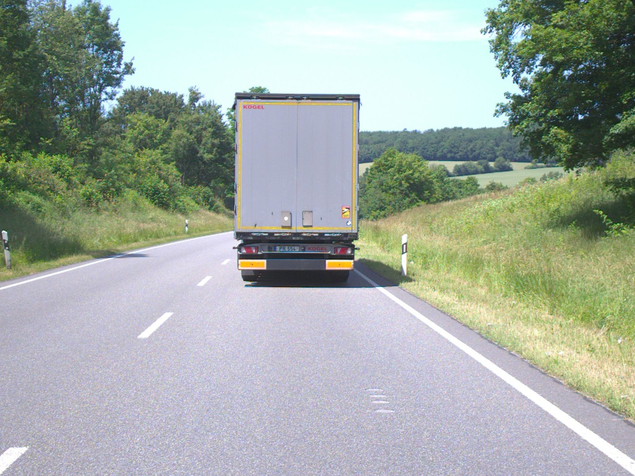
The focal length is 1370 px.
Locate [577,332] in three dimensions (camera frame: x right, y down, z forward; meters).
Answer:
(3.44, 1.24, 18.12)

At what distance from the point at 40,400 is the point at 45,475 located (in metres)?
3.18

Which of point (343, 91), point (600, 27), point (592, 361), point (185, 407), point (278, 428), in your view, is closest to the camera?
point (278, 428)

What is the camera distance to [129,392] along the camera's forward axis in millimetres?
11516

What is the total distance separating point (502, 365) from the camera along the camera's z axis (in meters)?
14.0

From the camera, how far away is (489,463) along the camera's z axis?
860cm

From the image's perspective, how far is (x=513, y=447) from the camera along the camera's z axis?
9.04 metres

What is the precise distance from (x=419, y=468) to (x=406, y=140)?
1906cm

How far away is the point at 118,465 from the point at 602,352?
815 cm

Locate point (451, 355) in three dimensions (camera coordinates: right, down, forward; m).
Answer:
(1.46, 1.28, 14.98)

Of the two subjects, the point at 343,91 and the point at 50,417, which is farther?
the point at 343,91

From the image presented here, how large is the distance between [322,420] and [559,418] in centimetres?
180

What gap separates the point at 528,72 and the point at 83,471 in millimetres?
33393

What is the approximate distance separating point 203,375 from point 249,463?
4444 millimetres

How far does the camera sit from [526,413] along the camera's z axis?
10.6 meters

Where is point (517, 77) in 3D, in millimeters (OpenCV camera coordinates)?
(5876, -4700, 40209)

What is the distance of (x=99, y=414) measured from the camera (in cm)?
1032

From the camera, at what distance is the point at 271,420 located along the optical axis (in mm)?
10124

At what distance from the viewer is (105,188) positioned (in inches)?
3129

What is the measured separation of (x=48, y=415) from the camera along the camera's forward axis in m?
10.3

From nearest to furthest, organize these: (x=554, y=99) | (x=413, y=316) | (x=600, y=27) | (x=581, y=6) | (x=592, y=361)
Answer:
(x=592, y=361)
(x=413, y=316)
(x=600, y=27)
(x=581, y=6)
(x=554, y=99)

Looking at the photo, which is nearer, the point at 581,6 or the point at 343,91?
the point at 343,91

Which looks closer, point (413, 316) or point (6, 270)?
point (413, 316)
